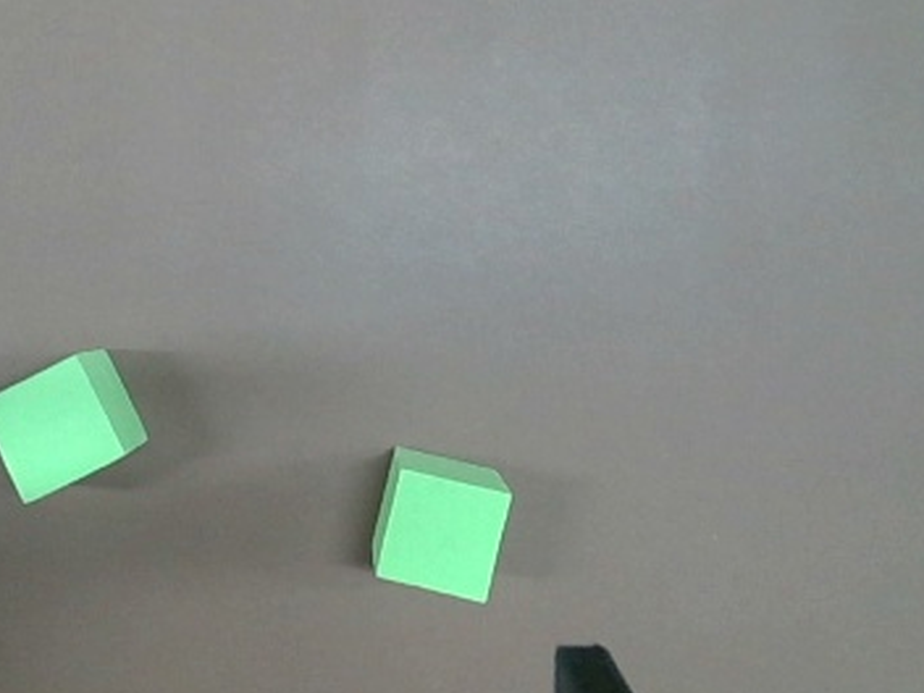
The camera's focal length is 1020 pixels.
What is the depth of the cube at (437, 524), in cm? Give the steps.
Physical size: about 6.3 cm
Edges: (382, 511), (500, 539)
Size in the image = sqrt((500 - 382)^2 + (539 - 511)^2) = 121 px
Distance = focal length * physical size / size in the image = 1020 * 6.3 / 121 = 53.1 cm
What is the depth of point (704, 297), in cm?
57.9
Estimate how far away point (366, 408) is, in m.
0.585
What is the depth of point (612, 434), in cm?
58.4
